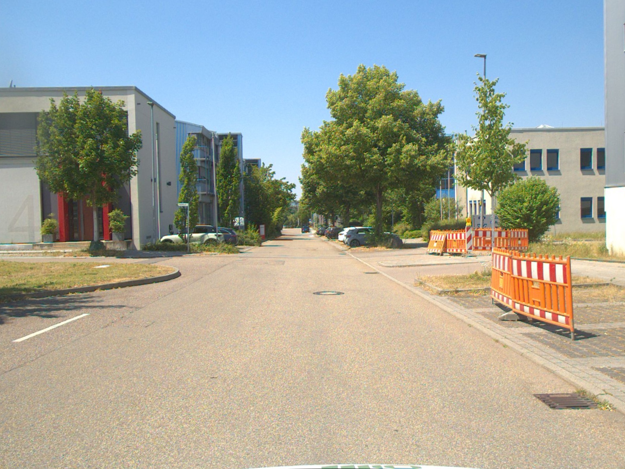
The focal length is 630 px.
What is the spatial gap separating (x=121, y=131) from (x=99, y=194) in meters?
3.72

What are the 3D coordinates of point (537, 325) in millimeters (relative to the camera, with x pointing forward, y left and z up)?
(10072, -3645, -1405)

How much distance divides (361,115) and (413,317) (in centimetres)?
3046

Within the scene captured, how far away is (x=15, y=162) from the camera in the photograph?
39838 mm

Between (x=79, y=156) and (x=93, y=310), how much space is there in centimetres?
2265

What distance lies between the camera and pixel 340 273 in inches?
912

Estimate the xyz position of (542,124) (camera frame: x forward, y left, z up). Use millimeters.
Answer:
(54922, -20359, 9217)

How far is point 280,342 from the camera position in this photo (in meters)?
9.17

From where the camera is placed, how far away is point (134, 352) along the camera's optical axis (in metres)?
8.54

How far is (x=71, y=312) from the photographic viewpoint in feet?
42.4

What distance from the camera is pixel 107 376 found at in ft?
23.5

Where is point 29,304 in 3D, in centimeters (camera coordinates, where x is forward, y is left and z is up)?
(1407, 618, -145)

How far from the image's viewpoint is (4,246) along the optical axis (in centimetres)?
3971

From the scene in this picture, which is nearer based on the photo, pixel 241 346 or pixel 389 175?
pixel 241 346

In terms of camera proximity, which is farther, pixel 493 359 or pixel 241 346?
pixel 241 346

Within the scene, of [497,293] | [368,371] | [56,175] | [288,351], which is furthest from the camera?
[56,175]

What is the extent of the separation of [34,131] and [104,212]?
6559 millimetres

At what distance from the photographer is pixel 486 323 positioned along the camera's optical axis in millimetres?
10286

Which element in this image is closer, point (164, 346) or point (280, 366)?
point (280, 366)

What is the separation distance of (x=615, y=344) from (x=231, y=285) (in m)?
12.3

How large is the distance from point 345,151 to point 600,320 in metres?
30.0

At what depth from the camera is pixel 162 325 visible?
11.0 m

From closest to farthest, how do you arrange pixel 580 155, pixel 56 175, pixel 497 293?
pixel 497 293 → pixel 56 175 → pixel 580 155
